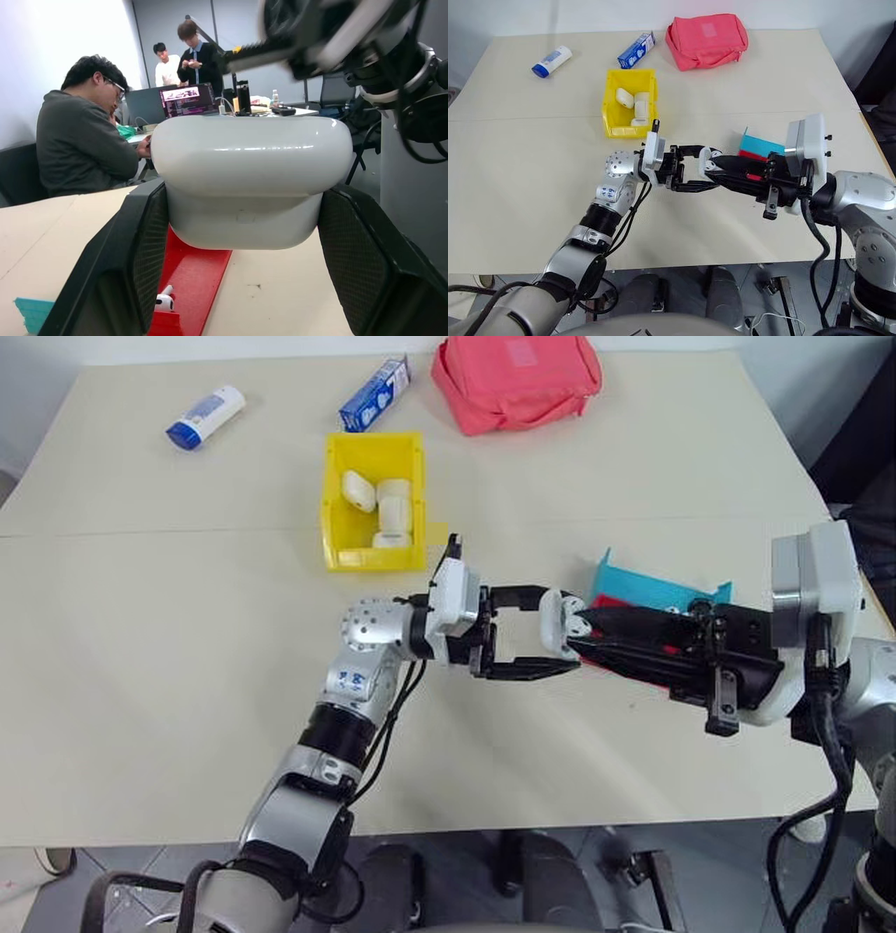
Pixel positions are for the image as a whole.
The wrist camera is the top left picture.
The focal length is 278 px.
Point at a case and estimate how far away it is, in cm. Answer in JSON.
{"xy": [251, 183], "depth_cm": 7.5}
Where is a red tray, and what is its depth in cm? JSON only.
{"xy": [199, 273], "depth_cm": 28.6}
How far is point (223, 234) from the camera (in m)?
0.09
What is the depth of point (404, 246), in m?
0.06
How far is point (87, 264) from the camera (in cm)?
6.1
